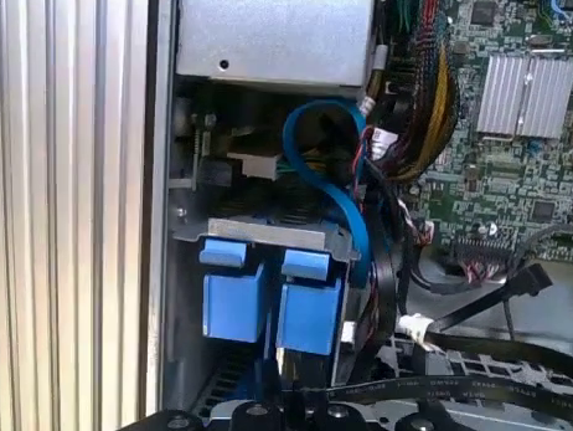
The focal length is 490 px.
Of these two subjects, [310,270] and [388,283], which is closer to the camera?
[310,270]

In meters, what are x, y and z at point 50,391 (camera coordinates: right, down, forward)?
(-0.198, 0.148, 0.391)

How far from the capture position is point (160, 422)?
10.5 cm

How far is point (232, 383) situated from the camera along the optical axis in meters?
0.282

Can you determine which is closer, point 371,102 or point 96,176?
point 371,102

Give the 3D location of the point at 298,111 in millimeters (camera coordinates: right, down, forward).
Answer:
(5, -47, 226)

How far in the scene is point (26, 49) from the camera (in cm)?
34.3

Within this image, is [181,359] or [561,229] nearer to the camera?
[181,359]

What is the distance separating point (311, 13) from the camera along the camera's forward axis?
15.5cm

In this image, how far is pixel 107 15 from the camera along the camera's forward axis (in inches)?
12.95

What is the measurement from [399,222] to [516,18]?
0.136 m

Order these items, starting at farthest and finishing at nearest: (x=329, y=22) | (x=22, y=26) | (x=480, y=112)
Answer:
(x=22, y=26) > (x=480, y=112) > (x=329, y=22)

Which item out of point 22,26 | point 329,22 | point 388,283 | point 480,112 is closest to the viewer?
point 329,22

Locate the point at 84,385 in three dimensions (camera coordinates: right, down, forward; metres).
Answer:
(-0.165, 0.140, 0.386)

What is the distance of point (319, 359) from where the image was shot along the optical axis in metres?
0.191

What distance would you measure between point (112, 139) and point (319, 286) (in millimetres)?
226

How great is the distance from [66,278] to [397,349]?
9.88 inches

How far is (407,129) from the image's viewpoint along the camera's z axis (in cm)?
23.5

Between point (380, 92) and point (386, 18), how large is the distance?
0.131 ft

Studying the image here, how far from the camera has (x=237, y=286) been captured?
185mm

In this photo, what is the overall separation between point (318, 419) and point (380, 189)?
0.138m

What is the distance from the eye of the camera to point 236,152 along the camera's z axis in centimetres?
22.8

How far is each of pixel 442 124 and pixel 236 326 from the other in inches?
5.01
